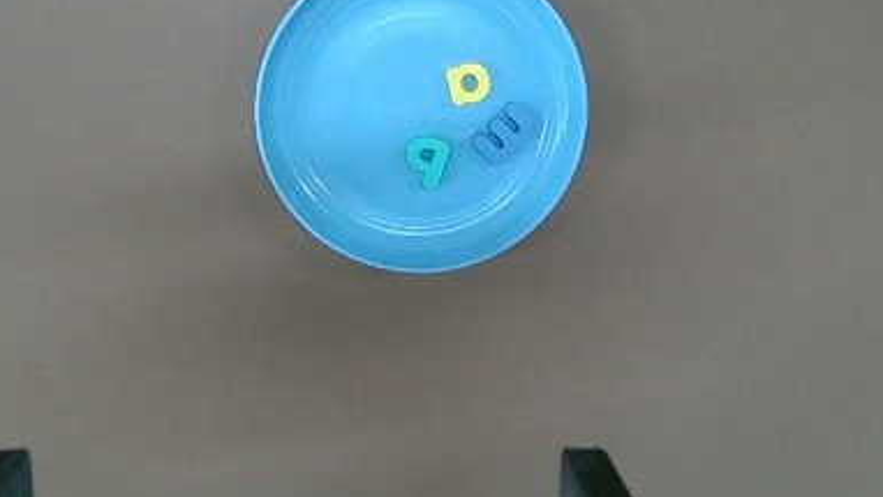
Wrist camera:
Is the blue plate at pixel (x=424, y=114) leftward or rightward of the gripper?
Right
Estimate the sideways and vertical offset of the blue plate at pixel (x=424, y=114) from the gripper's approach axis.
Right 2.0 in, up 1.5 in
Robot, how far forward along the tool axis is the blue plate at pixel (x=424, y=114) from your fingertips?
15.3 in
